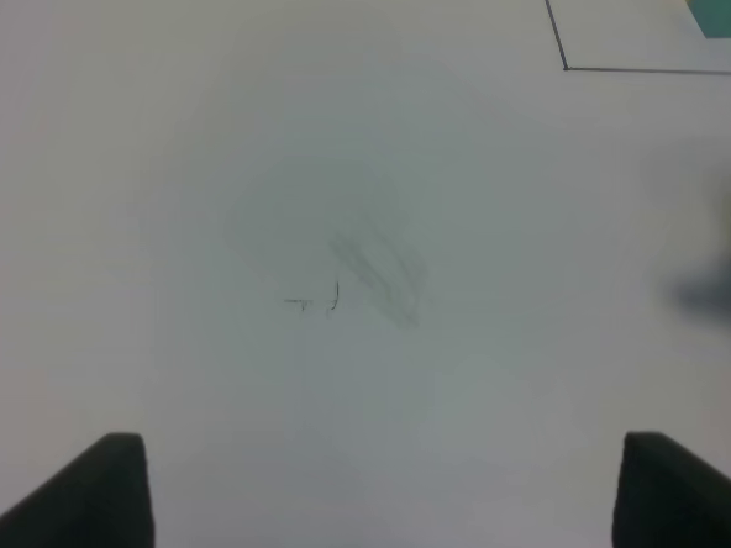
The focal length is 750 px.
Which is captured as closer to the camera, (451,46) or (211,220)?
(211,220)

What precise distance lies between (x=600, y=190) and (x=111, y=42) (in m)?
0.311

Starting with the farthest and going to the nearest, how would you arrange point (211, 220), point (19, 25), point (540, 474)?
point (19, 25) → point (211, 220) → point (540, 474)

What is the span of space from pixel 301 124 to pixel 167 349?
162 millimetres

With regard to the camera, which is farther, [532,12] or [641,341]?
[532,12]

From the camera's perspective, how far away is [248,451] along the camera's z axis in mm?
337

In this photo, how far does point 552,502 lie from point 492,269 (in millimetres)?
123

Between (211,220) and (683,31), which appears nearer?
(211,220)

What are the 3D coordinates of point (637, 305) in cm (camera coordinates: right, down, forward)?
(14.2, 1.6, 39.6)

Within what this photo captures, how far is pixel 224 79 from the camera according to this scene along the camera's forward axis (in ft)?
1.508

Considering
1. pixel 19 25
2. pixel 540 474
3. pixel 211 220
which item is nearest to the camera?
pixel 540 474

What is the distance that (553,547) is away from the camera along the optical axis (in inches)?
12.81

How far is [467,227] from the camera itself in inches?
16.28

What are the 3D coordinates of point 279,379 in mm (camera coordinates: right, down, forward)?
(-41, 50, 356)

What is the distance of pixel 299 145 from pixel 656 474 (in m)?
0.354

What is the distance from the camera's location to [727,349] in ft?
1.266

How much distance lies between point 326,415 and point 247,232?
0.111 metres

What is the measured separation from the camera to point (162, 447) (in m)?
0.335

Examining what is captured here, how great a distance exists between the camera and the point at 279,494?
328 millimetres

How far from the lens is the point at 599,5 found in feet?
1.746

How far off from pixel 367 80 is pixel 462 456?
0.800 feet

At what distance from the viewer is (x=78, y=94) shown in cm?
44.3

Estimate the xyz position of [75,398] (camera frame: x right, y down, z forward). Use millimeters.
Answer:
(-132, 56, 344)
